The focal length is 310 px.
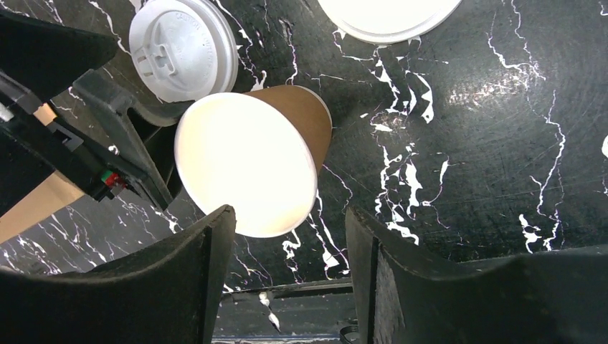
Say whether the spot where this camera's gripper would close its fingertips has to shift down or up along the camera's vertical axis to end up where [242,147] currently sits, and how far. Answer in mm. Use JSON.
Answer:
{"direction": "up", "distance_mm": 33}

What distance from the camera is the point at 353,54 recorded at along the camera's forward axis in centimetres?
21.5

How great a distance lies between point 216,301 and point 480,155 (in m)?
0.197

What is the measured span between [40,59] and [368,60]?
8.18 inches

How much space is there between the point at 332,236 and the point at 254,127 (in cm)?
16.3

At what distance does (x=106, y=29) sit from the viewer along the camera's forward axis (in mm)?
269

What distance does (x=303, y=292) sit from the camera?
0.344 metres

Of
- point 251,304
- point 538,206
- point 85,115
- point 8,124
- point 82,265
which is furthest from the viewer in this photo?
point 82,265

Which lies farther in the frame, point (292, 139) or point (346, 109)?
point (346, 109)

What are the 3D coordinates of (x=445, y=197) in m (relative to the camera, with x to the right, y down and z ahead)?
(0.109, 0.017, 0.240)

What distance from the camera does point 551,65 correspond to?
18.2 centimetres

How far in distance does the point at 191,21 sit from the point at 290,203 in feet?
0.517

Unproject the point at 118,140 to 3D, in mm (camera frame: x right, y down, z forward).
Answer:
(-86, -16, 143)

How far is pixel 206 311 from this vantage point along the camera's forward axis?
0.105 metres

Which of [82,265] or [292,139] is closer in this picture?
[292,139]

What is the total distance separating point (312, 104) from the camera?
20.7cm

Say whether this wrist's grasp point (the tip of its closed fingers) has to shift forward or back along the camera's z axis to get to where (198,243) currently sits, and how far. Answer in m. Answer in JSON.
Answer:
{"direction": "back", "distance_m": 0.052}

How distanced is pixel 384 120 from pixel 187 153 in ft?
0.455

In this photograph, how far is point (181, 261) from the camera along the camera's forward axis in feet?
0.277

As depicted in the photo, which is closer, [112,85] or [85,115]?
[112,85]

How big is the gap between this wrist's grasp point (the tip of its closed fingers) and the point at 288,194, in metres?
0.025

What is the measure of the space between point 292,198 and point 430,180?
0.123 m

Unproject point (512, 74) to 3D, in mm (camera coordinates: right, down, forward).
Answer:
(129, -62, 190)

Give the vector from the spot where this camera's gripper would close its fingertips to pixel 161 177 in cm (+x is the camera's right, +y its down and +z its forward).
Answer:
(-7.4, -1.6, 2.8)

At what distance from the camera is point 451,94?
20.6 centimetres

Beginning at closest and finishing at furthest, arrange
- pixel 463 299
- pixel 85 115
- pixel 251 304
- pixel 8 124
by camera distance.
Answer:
1. pixel 463 299
2. pixel 8 124
3. pixel 85 115
4. pixel 251 304

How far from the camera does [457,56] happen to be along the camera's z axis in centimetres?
19.6
